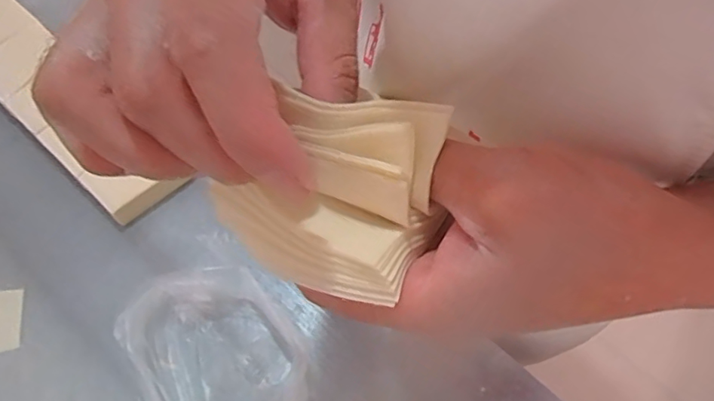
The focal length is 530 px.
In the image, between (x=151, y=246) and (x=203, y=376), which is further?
(x=151, y=246)

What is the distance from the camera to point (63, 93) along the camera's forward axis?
158mm

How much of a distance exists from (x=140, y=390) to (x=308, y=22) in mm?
510

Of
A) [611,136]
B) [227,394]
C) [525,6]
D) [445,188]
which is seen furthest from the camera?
[227,394]

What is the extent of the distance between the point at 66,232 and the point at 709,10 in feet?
2.267

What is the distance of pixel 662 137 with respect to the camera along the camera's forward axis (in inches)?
7.45

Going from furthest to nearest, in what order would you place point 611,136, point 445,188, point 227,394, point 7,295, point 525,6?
point 7,295
point 227,394
point 611,136
point 445,188
point 525,6

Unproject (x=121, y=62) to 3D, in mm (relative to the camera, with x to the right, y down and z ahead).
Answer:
(-65, -38, 156)

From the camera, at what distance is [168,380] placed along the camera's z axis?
57.7 cm

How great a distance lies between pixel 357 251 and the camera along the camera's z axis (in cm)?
18.1

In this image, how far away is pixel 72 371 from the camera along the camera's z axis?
23.09 inches

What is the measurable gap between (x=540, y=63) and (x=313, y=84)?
8.2cm

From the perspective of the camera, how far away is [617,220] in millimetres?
159

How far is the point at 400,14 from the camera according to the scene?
0.594ft

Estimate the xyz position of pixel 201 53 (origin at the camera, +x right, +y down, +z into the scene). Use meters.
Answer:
(-0.040, -0.038, 0.144)

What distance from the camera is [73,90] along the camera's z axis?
0.159m

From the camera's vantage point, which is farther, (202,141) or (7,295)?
(7,295)

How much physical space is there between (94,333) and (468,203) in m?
0.551

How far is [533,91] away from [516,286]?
0.083 metres

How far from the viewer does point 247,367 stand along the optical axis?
0.557 meters

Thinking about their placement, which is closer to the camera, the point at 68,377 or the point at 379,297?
the point at 379,297

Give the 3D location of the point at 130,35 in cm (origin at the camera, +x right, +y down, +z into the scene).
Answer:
(-6.2, -4.6, 15.6)

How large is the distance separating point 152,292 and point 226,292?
73 millimetres
